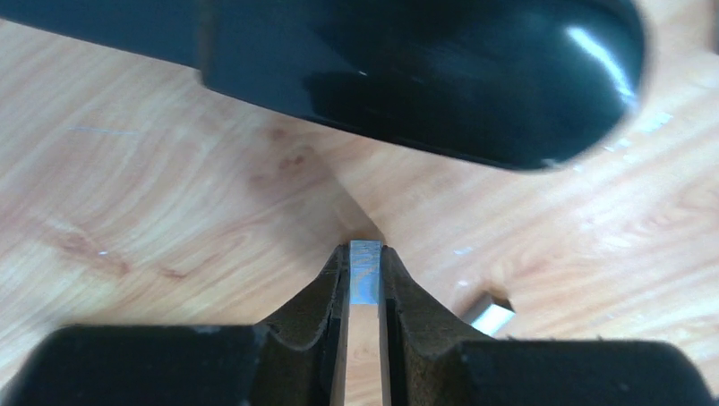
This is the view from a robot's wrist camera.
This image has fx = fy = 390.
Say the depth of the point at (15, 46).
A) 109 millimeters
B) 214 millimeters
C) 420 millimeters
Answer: A) 109 millimeters
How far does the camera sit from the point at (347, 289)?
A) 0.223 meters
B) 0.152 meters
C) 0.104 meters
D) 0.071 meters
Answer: C) 0.104 meters
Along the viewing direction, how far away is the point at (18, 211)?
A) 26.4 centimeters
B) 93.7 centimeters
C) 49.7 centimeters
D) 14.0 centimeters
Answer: D) 14.0 centimeters
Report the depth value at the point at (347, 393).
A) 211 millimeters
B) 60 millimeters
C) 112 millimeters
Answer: A) 211 millimeters
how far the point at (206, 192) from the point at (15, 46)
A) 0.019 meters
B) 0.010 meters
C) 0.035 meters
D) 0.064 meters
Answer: D) 0.064 meters
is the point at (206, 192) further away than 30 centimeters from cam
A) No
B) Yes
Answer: A) No
